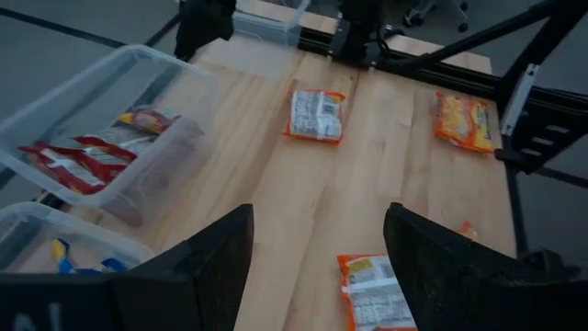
Operator: How far are the tips of the gripper jaws from the dark red Maruchan packet at column 53, row 164?
Robot: About 38.9 cm
